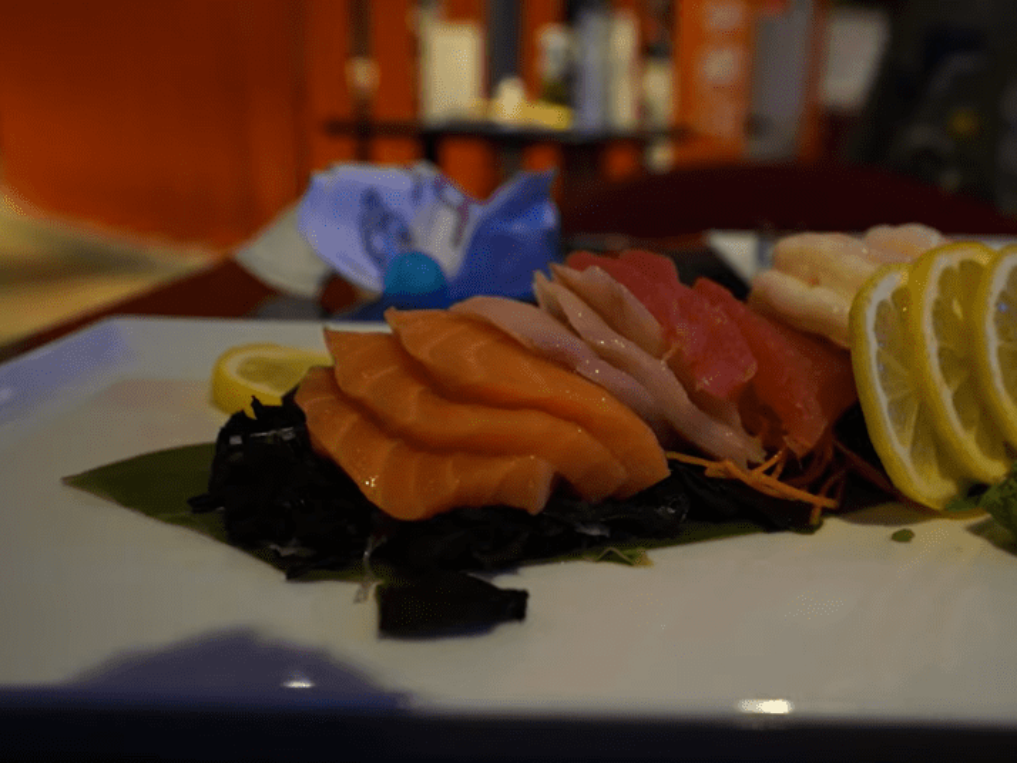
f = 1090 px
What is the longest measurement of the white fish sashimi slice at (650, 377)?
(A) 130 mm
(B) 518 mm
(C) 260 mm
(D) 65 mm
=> D
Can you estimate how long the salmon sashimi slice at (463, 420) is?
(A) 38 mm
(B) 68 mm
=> B
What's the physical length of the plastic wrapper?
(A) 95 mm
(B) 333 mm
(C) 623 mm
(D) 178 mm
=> A
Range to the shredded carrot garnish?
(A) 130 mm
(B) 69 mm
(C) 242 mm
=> C
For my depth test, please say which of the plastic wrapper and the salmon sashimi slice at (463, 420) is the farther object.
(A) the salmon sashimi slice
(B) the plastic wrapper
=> B
